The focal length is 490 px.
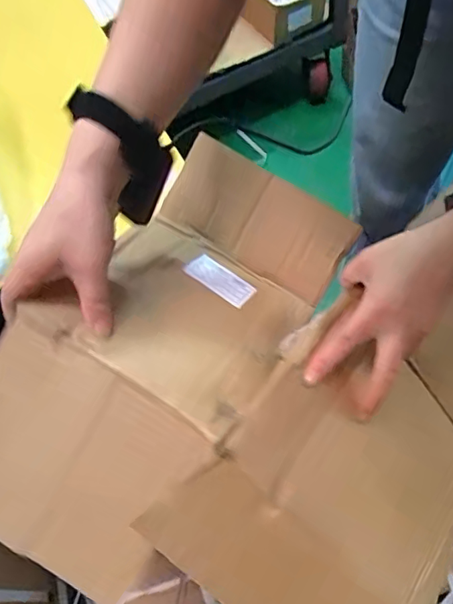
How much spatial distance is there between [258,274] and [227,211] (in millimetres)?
75

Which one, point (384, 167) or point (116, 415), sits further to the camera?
point (384, 167)

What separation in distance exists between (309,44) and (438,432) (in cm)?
122.7

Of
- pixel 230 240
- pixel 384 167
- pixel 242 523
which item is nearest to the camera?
pixel 242 523

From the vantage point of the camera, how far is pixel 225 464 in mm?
364

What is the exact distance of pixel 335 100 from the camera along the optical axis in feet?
4.842

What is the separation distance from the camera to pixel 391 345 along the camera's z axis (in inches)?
15.99

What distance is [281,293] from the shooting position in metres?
0.516

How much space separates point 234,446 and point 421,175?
1.647ft

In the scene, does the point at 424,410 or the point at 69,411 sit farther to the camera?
the point at 424,410

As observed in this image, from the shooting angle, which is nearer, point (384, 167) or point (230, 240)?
point (230, 240)

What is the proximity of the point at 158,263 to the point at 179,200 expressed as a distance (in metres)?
0.079

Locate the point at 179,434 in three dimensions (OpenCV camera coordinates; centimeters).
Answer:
(-3.7, 10.6, 38.3)

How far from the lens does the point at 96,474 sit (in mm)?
391

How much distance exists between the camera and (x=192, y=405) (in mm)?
393

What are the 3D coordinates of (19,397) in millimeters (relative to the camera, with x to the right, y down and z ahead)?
(-179, 85, 438)

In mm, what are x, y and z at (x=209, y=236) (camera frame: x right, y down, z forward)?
(-16, -65, 548)

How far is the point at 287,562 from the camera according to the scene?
368 millimetres

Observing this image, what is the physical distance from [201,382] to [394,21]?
1.432ft

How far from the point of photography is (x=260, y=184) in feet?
1.781

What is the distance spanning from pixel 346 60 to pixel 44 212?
1.321 meters

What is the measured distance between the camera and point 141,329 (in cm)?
44.2

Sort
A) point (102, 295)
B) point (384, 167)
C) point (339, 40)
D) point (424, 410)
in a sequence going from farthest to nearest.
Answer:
point (339, 40) > point (384, 167) > point (424, 410) > point (102, 295)
